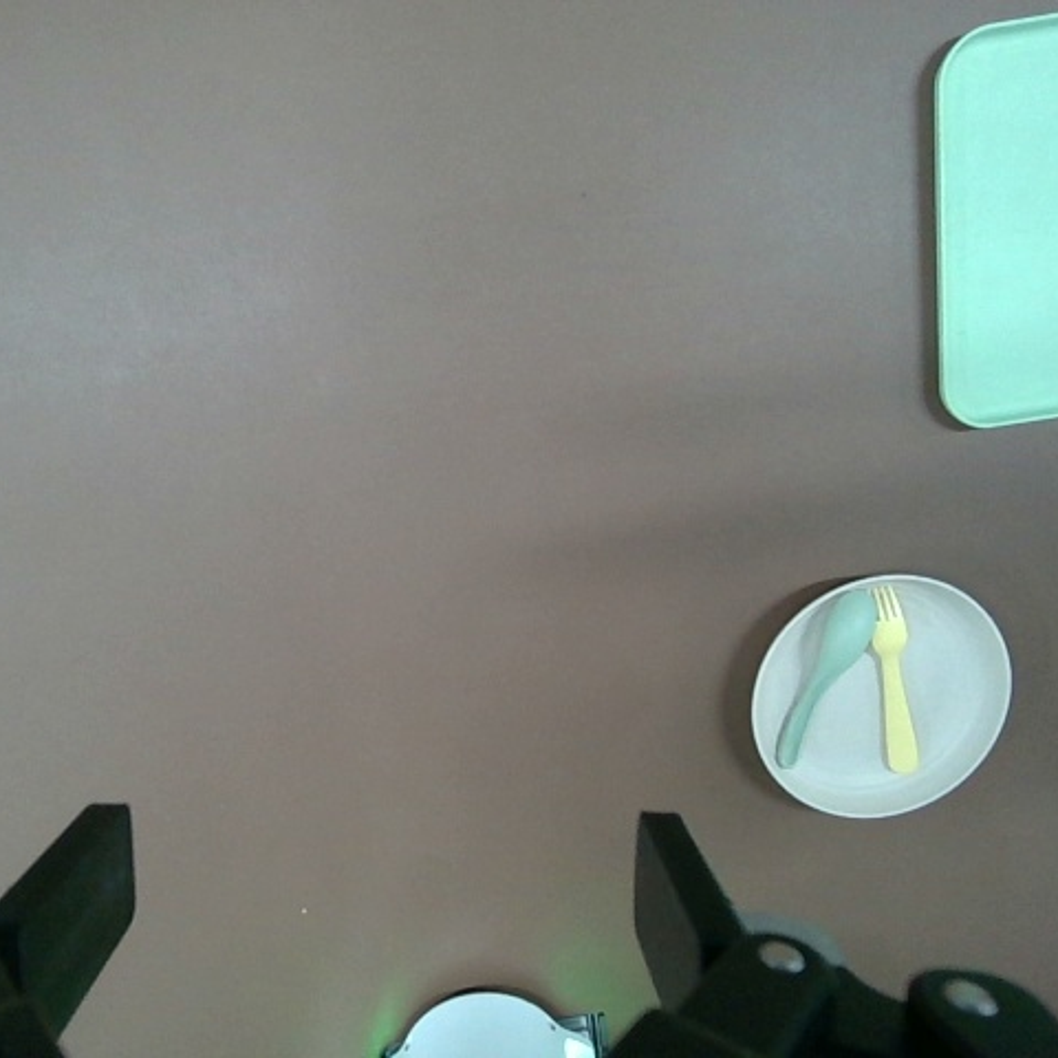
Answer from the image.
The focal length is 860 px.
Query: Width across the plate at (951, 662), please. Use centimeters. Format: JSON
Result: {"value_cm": 19.8}
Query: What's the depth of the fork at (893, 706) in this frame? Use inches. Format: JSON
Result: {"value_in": 26.1}
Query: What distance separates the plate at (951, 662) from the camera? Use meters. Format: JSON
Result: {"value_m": 0.659}
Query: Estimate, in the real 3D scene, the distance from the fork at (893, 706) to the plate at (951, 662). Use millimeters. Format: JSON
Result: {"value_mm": 55}
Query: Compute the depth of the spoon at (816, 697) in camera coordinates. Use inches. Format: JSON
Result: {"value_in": 25.9}
